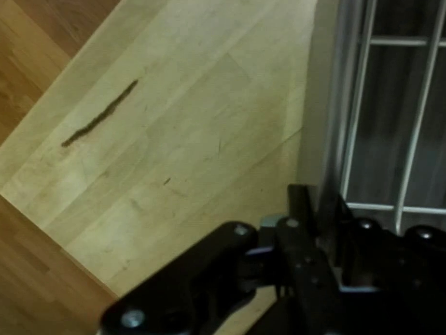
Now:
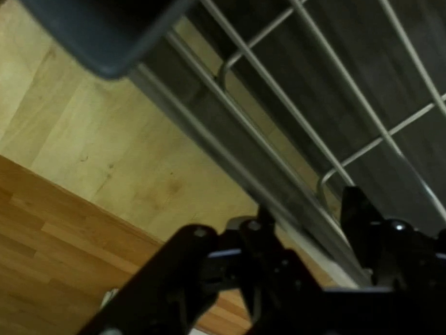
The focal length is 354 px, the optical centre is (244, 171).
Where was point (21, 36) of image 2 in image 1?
[87, 159]
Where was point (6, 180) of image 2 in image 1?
hidden
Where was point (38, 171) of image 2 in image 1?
[71, 252]
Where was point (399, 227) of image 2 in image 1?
on the gripper
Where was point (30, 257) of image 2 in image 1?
[42, 274]
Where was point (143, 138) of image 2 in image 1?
[159, 246]
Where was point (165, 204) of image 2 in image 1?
hidden
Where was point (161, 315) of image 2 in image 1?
on the gripper
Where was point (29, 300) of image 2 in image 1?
[30, 315]
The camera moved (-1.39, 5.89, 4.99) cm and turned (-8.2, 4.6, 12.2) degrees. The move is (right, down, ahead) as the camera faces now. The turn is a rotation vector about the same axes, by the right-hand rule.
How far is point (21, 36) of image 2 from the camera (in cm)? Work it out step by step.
In image 1: (87, 159)
Lens distortion: small
Without the rotation = (87, 159) rotated by (8.2, -4.6, -12.2) degrees = (46, 145)
Disparity in y = 145 - 36 = 109 px
Pixels from centre = 145 - 171 = -26 px
Depth = (focal length * move down - pixels from centre * move ahead) / disparity = (354 * 5.89 - (-26) * 4.99) / 109 = (2085.06 - (-129.74)) / 109 = 2214.8 / 109 = 20.3 cm
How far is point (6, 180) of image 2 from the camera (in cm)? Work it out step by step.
In image 1: hidden, so can't triangulate
Depth by eye: about 130.7 cm
